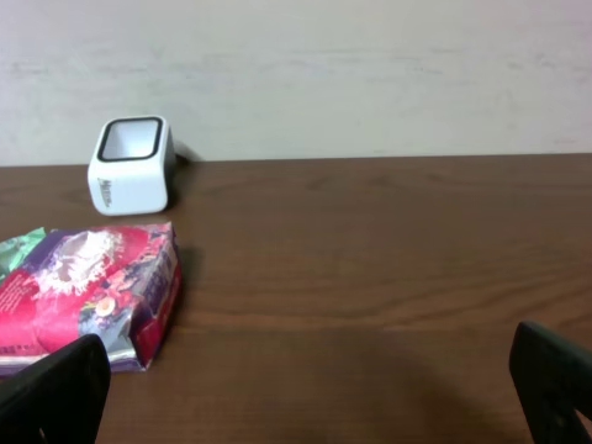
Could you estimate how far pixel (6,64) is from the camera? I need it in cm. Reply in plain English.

Relative to the camera, pixel (6,64) sits at a depth of 55.8 cm.

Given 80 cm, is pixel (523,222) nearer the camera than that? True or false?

true

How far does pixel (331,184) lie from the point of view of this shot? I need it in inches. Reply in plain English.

Along the camera's viewing axis, pixel (331,184) is 21.3 in out.

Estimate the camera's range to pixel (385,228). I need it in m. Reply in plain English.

The distance from the camera to pixel (385,228) is 0.444 m.

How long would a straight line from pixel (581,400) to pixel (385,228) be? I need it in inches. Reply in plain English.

The 3D distance between pixel (581,400) and pixel (385,228) comes to 14.8 in.

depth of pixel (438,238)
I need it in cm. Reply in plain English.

The distance from the camera to pixel (438,238) is 42.3 cm.

